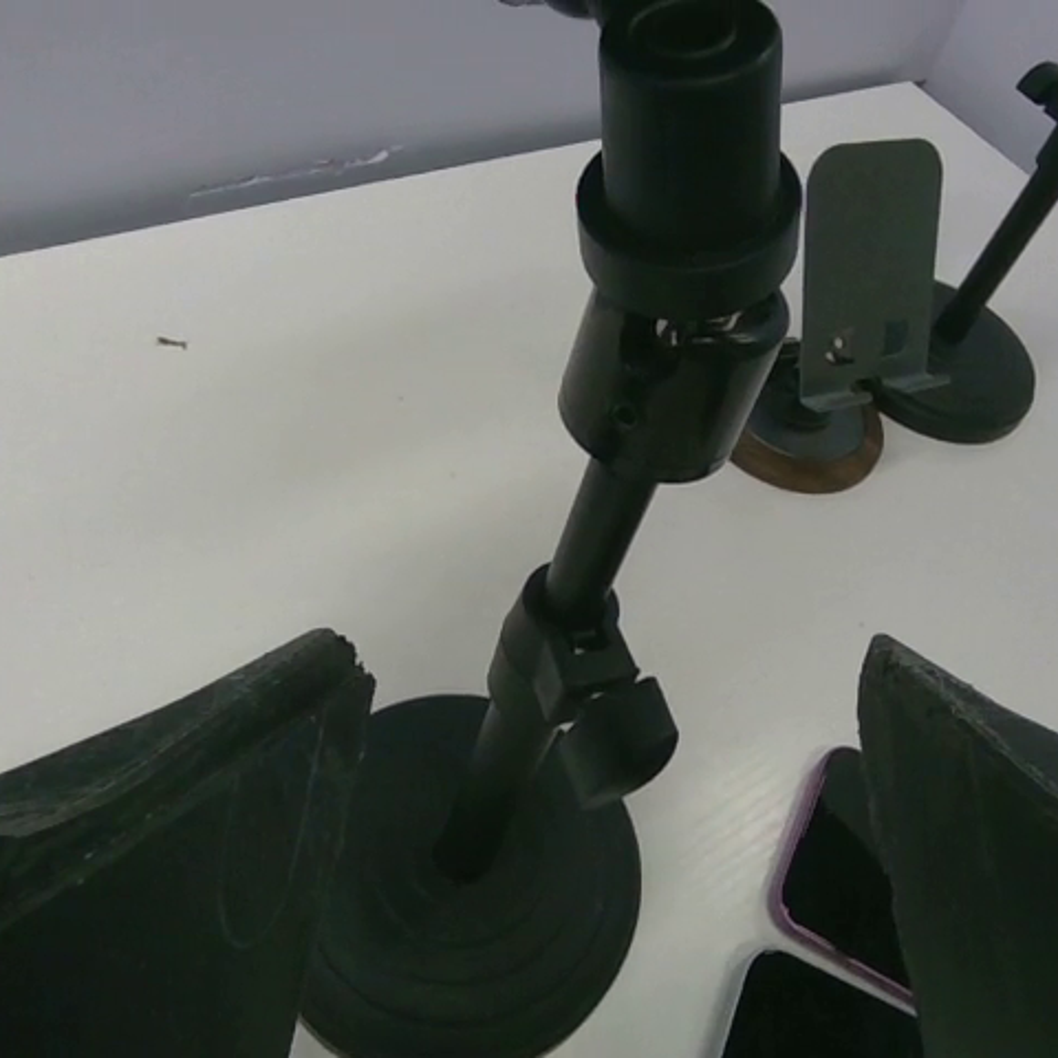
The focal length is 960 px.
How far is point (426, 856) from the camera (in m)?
0.274
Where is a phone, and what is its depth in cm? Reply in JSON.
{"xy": [807, 1015], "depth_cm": 28.4}
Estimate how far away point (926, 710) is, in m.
0.108
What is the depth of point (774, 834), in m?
0.324
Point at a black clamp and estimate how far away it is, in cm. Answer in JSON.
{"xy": [563, 673], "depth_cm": 17.1}
